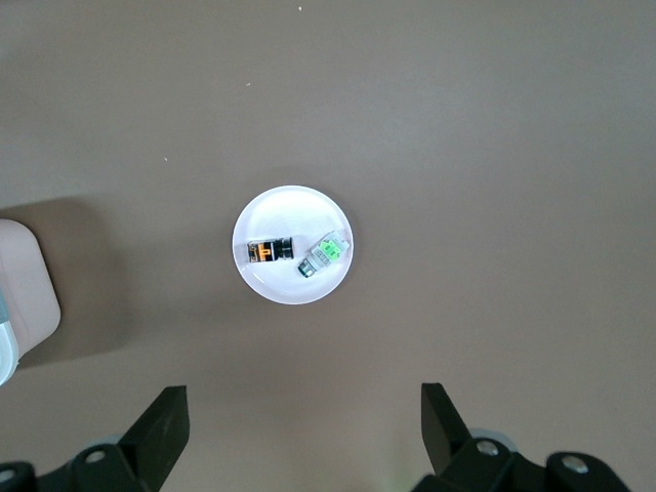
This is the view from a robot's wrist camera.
The surface at [328, 454] has a depth from the camera of 689 mm.
The pink plate located at [294, 282] and the surface at [127, 464] sit about 517 mm from each other.
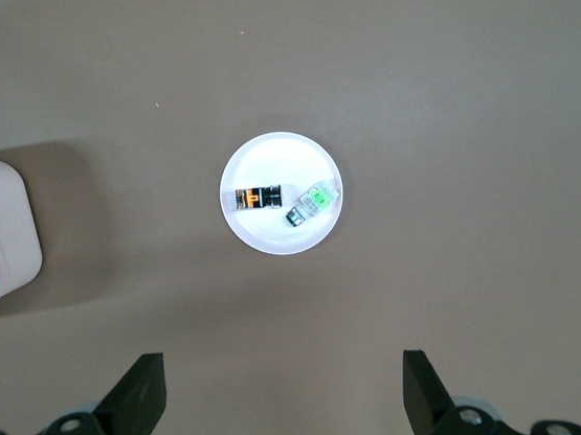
The orange switch located at [255, 198] has a depth from the camera of 607 mm.
The pink plate located at [276, 230] and the orange switch located at [255, 198] sit about 59 mm from each other.
